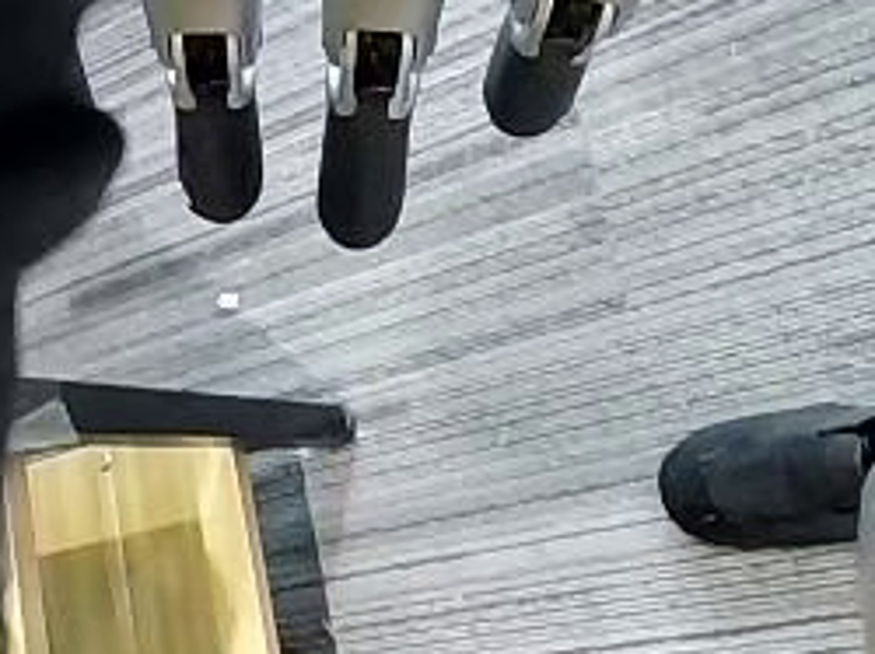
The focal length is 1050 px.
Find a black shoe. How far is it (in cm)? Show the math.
Pixel: (754, 484)
Endpoints: (770, 415), (780, 547)
Size in the image = sqrt((780 - 770)^2 + (547 - 415)^2) = 132 px
Real size: about 6.4 cm
Depth = focal length * real size / size in the image = 1050 * 6.4 / 132 = 50.9 cm
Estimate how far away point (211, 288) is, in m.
0.71
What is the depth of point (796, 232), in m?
0.53
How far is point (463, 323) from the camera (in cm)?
61.7
